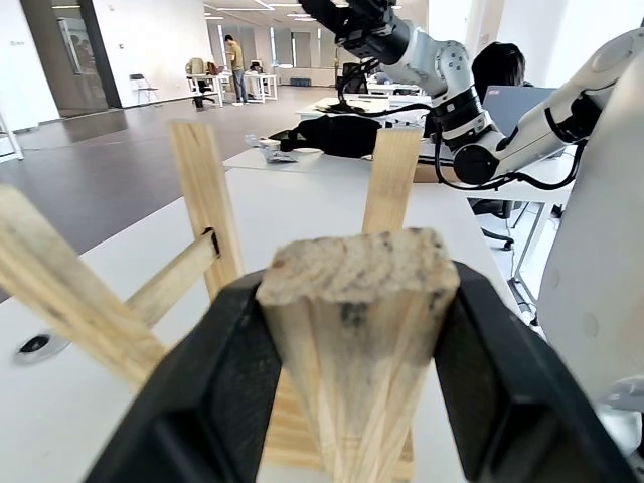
Between pixel (x=350, y=331) and pixel (x=341, y=279), what's the distance in centimetres?

1.3 cm.

From this vantage point, how far off is pixel (x=341, y=279) in centimetres?

7.1 cm.

Pixel (x=548, y=280) or pixel (x=412, y=64), farther from camera?

Pixel (x=412, y=64).

what depth is pixel (x=614, y=152) at
In centimetres, please.

25.0 cm.

What's the camera depth reading for pixel (x=387, y=342) in centimetres?

7.4 cm.

